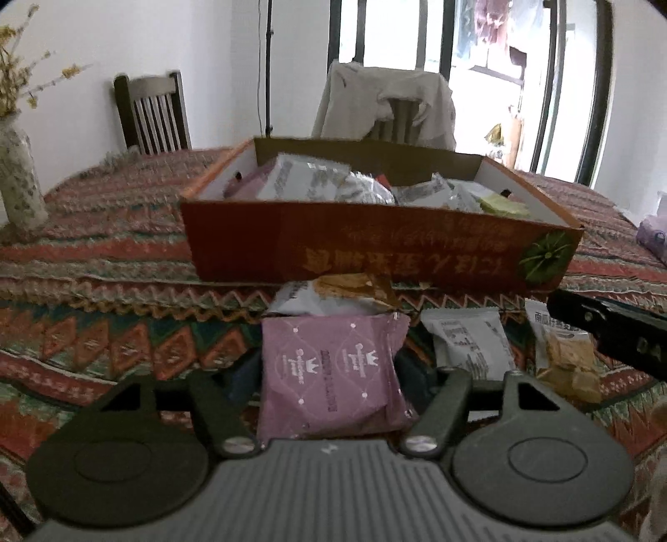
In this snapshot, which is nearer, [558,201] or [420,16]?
[558,201]

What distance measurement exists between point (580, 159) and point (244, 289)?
298.2 centimetres

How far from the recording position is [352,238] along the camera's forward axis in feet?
0.685

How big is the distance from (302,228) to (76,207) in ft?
1.404

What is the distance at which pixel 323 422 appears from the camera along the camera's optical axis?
116 millimetres

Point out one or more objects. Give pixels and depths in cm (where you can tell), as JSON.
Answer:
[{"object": "beige jacket", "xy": [387, 104], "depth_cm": 103.5}, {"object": "orange cardboard box", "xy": [375, 250], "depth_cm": 21.5}, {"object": "wooden chair", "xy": [151, 113], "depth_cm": 76.1}, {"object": "flowered vase", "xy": [18, 184]}, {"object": "white packet", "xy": [471, 346], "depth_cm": 17.0}, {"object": "pink snack packet", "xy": [333, 371], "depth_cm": 12.7}]

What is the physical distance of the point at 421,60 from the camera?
160.3 centimetres

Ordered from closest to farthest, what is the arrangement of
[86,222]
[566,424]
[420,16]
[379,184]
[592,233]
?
[566,424]
[379,184]
[86,222]
[592,233]
[420,16]

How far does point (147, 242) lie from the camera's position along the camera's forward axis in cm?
28.1

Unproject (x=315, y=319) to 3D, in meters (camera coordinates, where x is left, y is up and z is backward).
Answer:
(0.007, -0.019, -0.143)

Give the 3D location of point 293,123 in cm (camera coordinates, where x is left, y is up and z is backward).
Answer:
(22.5, 93.0, -171.0)

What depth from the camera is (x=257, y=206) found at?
193 millimetres

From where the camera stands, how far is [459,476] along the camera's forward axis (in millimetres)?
47

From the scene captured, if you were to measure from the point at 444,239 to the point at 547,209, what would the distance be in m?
0.150

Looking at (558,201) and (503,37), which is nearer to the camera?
(558,201)

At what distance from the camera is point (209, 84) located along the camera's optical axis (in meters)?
1.252

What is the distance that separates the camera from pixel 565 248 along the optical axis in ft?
0.697

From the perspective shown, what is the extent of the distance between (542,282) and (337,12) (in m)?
1.997
